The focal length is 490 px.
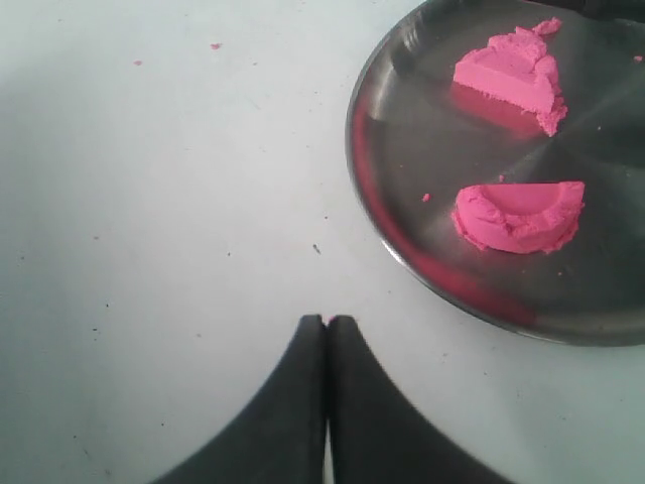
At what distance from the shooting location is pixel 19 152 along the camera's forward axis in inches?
14.68

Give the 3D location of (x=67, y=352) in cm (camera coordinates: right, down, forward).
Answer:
(-15.3, 8.0, 30.1)

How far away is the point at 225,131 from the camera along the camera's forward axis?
0.35 meters

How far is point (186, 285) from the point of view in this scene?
0.31 m

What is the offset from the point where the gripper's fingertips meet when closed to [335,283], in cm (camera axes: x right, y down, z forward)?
(0.7, 0.6, 17.5)

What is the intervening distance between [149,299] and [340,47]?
8.78 inches

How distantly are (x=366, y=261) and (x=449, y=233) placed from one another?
5.2 centimetres

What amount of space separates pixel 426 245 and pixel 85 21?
34.4cm

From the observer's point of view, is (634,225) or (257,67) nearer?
(634,225)

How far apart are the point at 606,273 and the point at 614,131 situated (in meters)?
0.10

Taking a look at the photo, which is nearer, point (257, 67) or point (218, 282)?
point (218, 282)

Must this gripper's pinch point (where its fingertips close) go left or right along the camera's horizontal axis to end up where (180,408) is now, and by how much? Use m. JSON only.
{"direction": "left", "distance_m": 0.079}

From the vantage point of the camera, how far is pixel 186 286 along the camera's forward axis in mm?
307

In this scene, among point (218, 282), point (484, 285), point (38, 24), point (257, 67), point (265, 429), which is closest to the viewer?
point (265, 429)

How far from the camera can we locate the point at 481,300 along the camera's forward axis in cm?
27.4

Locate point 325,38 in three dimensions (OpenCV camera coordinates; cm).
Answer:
(0.3, -13.7, 37.6)

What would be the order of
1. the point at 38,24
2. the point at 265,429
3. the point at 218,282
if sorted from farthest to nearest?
the point at 38,24 → the point at 218,282 → the point at 265,429

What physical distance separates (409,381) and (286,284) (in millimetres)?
89

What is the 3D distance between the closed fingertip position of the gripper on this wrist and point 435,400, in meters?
0.17

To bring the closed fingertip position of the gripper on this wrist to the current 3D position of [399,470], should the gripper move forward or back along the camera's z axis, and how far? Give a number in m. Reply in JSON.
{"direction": "back", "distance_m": 0.059}

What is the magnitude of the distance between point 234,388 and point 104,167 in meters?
0.19

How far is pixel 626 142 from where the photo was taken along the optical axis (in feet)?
1.00

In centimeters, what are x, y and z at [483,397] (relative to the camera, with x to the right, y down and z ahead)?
(8.4, 9.2, 25.8)

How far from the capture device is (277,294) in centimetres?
29.7

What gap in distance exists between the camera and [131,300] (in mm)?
309

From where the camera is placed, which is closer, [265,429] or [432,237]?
[265,429]

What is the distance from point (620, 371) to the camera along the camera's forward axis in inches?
10.00
